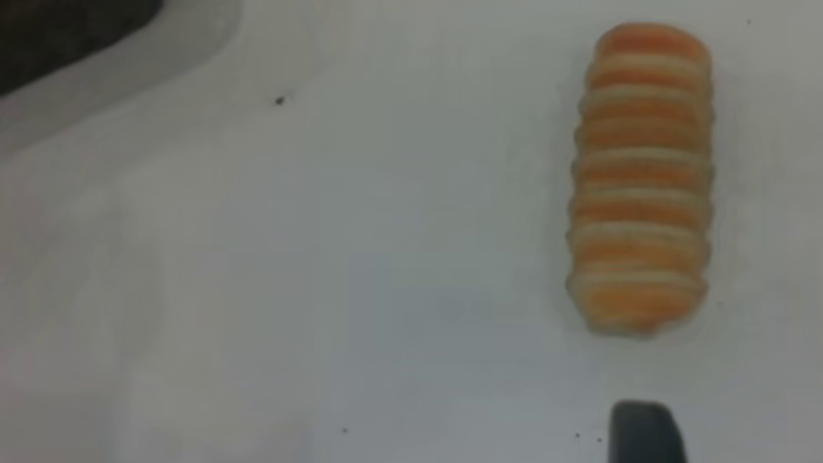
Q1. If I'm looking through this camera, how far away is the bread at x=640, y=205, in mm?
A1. Estimated at 402 mm.

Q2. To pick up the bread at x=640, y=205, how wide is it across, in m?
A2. 0.061 m

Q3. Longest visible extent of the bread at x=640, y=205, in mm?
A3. Approximately 142 mm.

